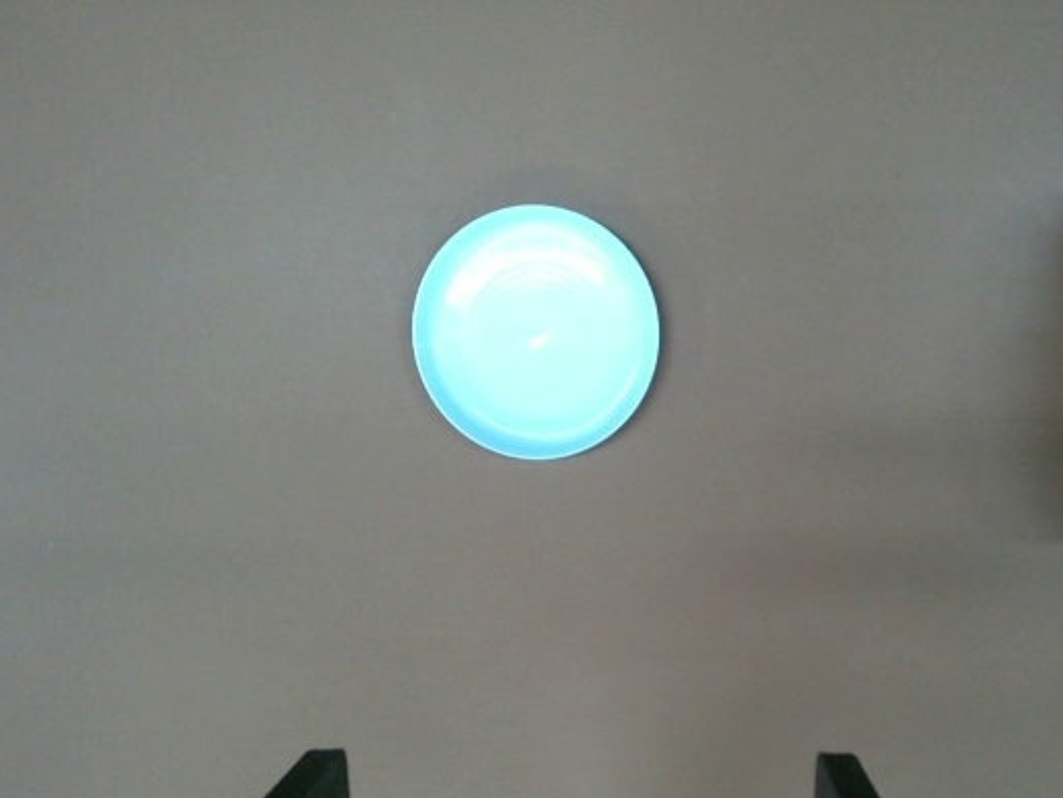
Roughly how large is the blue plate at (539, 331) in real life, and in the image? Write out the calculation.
Physical size ~ 18.7 cm
Edge pixels: (535, 205), (535, 460)
Size in the image = 460 - 205 = 255 px
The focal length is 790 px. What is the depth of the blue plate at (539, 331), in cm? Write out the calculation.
Distance from the camera = focal length * physical size / size in the image = 790 * 18.7 / 255 = 57.9 cm
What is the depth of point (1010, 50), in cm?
54.0
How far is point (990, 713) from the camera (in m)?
0.642
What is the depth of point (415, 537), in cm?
64.6
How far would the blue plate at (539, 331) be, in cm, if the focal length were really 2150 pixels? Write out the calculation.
Distance from the camera = focal length * physical size / size in the image = 2150 * 18.7 / 255 = 157.7 cm
